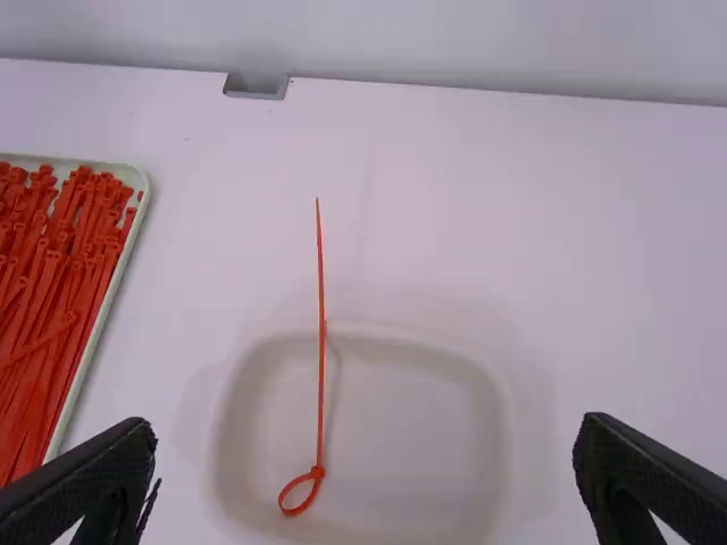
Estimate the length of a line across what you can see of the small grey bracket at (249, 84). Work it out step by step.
Physical span ≈ 6.6 cm
Endpoints: (225, 83), (288, 87)
Span in the image = √((288 - 225)² + (87 - 83)²) = 63 px
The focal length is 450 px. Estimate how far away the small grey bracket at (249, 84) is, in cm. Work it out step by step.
Distance from the camera = focal length · physical span / span in the image = 450 · 6.6 / 63 = 47.1 cm
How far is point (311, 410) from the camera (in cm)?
31.9
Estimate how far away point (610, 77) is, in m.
0.415
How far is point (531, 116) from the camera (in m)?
0.416
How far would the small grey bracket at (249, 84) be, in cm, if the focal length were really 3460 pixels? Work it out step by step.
Distance from the camera = focal length · physical span / span in the image = 3460 · 6.6 / 63 = 362.5 cm
